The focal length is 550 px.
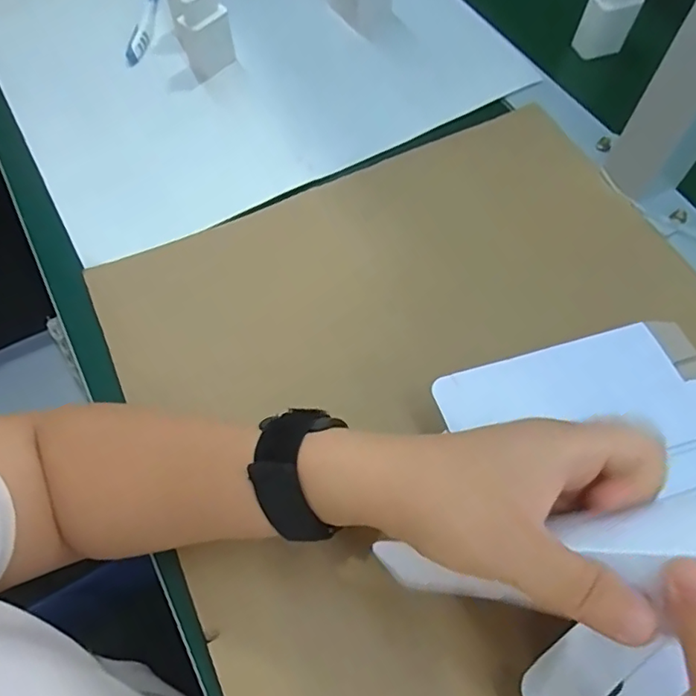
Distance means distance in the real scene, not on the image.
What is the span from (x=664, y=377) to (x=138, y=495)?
29.2cm

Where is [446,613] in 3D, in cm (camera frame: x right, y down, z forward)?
(5.4, 14.9, 30.4)

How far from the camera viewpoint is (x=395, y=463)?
0.716ft

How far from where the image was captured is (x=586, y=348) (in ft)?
1.07

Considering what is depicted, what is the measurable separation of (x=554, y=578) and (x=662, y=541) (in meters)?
0.04

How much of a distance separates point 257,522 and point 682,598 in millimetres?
194

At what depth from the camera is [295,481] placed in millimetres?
229

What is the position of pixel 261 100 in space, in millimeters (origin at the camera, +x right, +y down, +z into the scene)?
(-87, -241, 559)

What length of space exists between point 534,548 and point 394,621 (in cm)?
14.5

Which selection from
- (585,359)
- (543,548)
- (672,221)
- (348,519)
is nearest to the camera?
(543,548)

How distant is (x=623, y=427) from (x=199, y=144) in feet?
1.64

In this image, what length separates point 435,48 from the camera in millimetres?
595

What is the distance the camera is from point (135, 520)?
27.2 cm

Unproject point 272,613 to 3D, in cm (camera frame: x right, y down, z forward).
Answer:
(-4.2, 14.9, 29.5)

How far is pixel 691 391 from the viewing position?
12.49 inches

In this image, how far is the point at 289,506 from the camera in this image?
0.24 m

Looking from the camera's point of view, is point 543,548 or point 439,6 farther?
point 439,6

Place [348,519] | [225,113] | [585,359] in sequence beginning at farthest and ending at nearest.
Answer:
1. [225,113]
2. [585,359]
3. [348,519]

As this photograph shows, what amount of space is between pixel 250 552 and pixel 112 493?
83mm

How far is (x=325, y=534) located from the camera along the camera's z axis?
25.1cm

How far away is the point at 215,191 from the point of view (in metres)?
0.63

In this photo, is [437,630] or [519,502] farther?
[437,630]

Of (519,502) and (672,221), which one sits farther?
(672,221)
